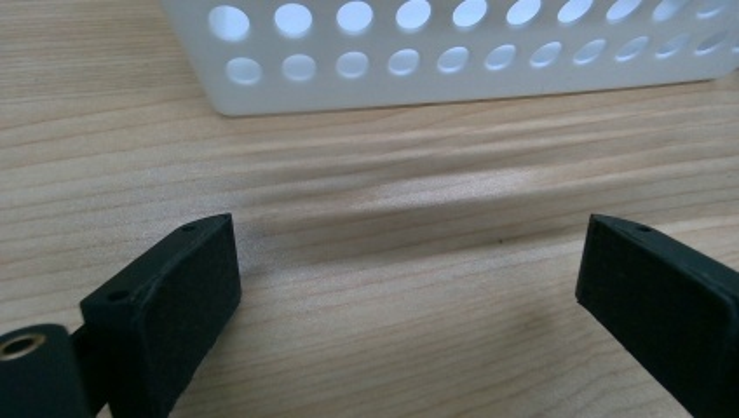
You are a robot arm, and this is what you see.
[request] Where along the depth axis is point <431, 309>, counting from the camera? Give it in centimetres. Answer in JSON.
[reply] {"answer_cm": 10.3}
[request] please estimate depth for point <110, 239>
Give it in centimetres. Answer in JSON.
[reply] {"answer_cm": 10.4}
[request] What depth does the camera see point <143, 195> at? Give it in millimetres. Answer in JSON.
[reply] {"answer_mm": 110}
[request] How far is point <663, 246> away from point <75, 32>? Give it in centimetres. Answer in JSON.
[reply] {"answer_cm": 18.8}
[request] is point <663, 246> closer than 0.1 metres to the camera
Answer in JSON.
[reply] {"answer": true}
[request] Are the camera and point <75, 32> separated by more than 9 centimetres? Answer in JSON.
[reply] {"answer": true}
